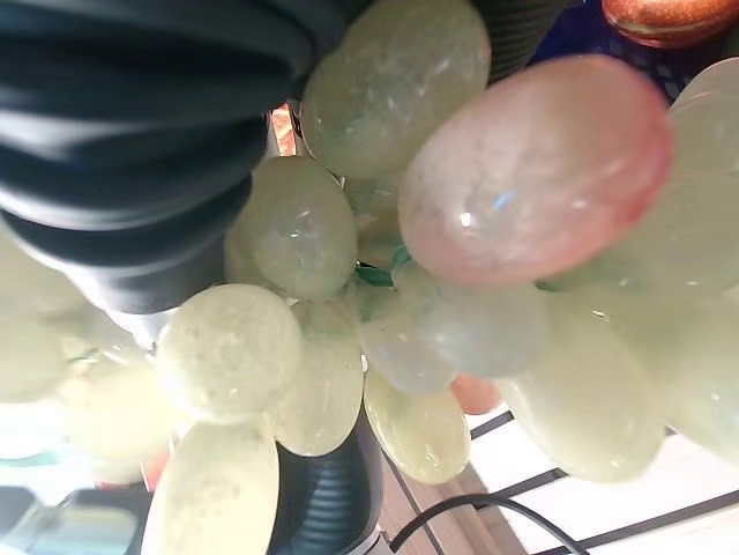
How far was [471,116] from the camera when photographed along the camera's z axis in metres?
0.055

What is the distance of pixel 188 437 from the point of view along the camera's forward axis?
7.4 cm

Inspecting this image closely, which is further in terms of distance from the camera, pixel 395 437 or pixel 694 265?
pixel 395 437

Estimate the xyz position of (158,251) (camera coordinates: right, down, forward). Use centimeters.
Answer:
(-3.3, -0.7, 6.2)

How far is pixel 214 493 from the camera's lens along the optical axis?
69mm

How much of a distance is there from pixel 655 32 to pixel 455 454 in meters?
0.413

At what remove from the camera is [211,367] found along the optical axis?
6.7 centimetres

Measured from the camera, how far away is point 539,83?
0.048 m

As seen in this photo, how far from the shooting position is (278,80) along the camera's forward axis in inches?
2.08

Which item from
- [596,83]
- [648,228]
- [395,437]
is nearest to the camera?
[596,83]

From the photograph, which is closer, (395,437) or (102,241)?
(102,241)

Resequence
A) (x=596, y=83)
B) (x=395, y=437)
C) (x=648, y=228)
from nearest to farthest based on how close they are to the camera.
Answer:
(x=596, y=83) < (x=648, y=228) < (x=395, y=437)

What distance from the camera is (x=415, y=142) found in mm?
66

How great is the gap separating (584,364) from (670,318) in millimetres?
18

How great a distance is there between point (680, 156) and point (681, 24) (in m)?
0.361

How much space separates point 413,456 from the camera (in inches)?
3.82

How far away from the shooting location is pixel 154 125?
0.162 ft

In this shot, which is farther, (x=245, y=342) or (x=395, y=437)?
(x=395, y=437)

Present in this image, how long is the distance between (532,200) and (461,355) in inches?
1.30

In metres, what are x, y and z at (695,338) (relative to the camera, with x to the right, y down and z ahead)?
(0.061, 0.008, 0.065)

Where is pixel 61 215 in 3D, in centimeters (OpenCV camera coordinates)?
(-4.2, -1.2, 5.3)

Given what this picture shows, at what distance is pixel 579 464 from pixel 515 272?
4.1 cm
